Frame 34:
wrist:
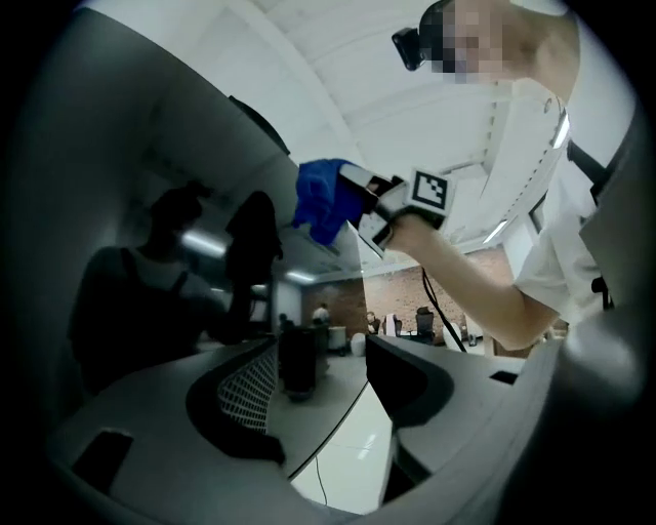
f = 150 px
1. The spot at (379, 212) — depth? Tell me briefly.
21.3 centimetres from the camera.
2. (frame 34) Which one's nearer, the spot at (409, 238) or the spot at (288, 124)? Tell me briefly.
The spot at (409, 238) is nearer the lens.
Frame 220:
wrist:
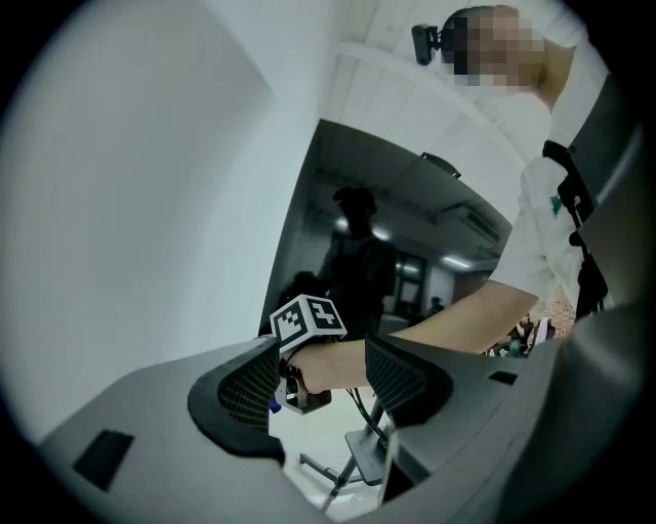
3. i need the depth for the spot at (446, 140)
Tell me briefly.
The spot at (446, 140) sits about 116.4 centimetres away.
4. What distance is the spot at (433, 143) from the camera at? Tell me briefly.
Maybe 127.0 centimetres.
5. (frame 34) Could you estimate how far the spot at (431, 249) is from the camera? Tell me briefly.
I'd estimate 21.0 centimetres.
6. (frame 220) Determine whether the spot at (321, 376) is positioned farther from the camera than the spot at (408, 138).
Nope
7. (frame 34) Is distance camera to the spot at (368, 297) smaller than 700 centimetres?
Yep
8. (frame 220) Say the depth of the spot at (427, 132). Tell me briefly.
Maybe 116.4 centimetres.
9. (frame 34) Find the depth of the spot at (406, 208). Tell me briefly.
I'd estimate 19.8 centimetres.
